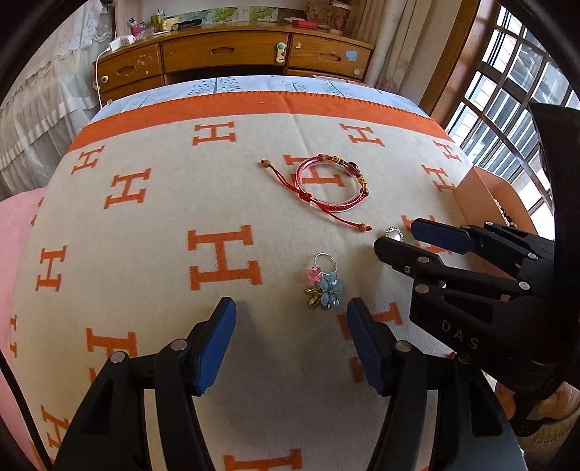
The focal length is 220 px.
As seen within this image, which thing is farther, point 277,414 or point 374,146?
point 374,146

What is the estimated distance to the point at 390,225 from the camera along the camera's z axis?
6.80 inches

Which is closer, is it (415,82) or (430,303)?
(430,303)

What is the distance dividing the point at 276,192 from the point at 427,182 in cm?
17.9

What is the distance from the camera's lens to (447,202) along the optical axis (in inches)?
8.05

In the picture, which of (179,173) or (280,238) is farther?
(179,173)

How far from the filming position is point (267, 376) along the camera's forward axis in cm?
10.9

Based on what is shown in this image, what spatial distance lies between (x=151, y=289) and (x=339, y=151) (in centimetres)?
21.1

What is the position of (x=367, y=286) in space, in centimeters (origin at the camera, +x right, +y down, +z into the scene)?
(5.3, 2.8, 14.3)

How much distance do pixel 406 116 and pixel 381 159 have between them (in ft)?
0.628

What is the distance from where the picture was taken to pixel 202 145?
0.195 meters

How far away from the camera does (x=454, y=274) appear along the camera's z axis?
8.5 centimetres

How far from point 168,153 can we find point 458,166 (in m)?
0.394

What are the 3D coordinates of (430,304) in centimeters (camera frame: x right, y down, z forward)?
(5.8, 2.4, 7.6)

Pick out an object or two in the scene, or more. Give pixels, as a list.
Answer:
- brooch (394, 234)
- ring (324, 282)

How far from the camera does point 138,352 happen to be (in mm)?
102

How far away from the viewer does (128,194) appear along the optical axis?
157mm

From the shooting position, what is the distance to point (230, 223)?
0.154 metres
